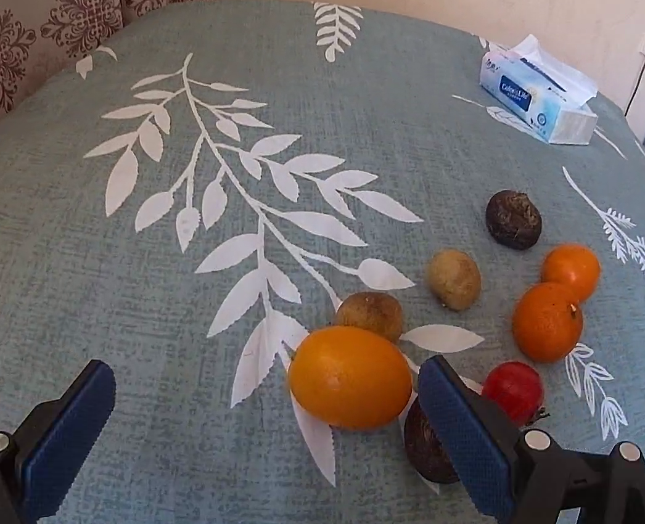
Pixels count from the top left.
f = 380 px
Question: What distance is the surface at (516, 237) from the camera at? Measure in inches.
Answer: 8 in

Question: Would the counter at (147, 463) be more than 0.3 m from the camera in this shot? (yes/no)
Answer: no

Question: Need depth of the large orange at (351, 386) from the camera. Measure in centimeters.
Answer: 12 cm

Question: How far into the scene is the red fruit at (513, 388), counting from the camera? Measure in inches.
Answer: 5 in

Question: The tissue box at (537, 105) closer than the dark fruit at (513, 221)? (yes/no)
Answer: no

